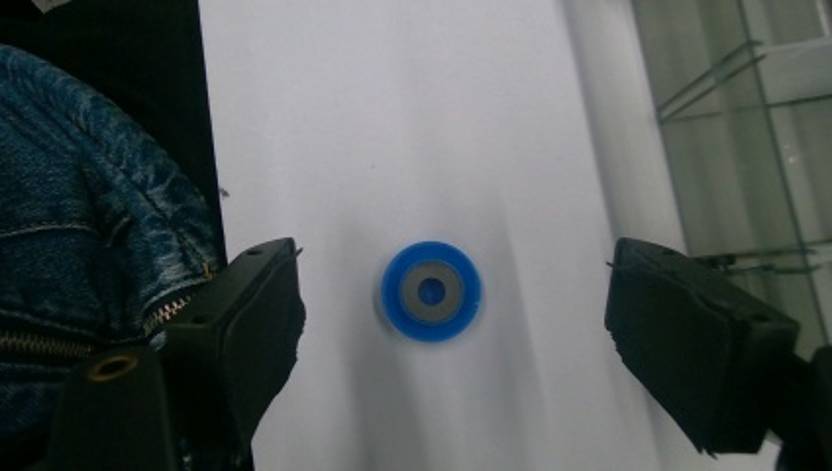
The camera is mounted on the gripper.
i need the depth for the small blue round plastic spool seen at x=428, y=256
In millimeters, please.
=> 124
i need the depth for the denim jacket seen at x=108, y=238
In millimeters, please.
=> 176
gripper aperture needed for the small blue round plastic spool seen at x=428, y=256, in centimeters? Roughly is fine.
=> 3
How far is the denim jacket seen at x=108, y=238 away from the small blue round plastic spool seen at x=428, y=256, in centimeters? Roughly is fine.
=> 14
